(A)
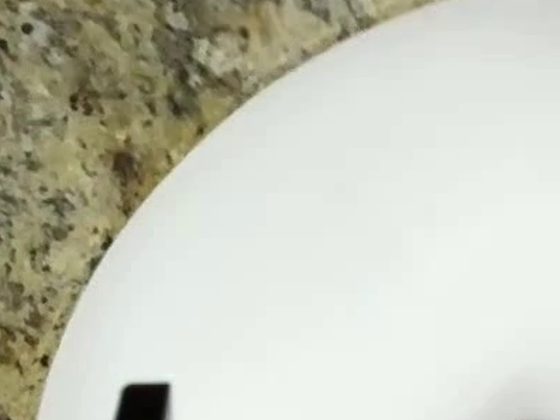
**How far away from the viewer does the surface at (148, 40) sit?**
approx. 403 millimetres

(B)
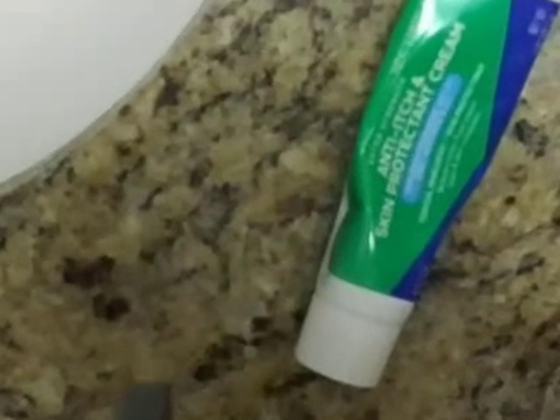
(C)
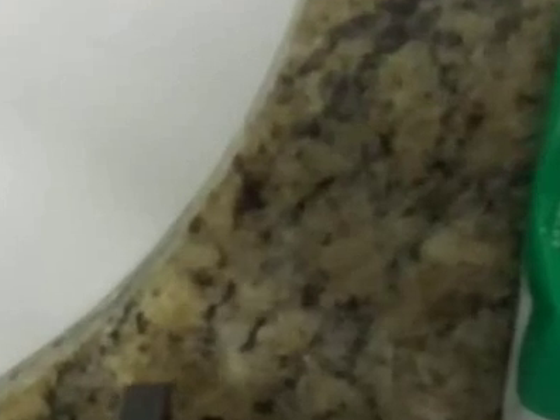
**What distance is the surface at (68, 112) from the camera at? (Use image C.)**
approx. 177 millimetres

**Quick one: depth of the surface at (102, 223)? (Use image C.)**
approx. 183 millimetres

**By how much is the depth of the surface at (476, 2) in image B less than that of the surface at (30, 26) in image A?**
157 millimetres

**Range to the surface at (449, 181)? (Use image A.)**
approx. 439 millimetres

